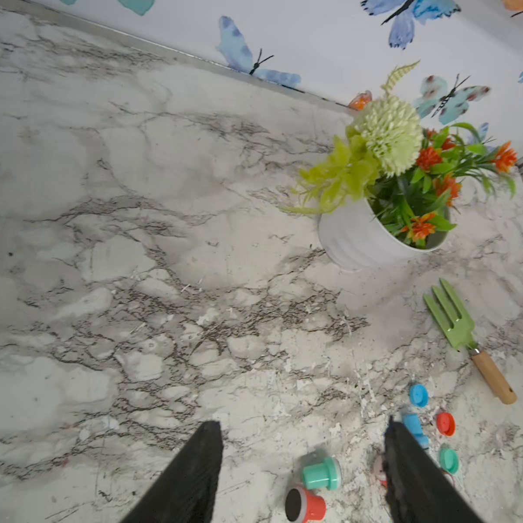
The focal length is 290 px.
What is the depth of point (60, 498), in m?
0.212
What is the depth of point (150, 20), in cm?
35.6
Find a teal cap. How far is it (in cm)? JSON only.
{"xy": [448, 459], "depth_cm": 37.3}
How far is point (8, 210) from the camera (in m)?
0.247
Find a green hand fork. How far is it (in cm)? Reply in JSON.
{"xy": [460, 335], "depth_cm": 44.7}
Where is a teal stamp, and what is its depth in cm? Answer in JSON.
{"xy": [320, 473], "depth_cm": 28.2}
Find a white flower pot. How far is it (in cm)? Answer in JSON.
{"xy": [357, 240], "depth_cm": 31.0}
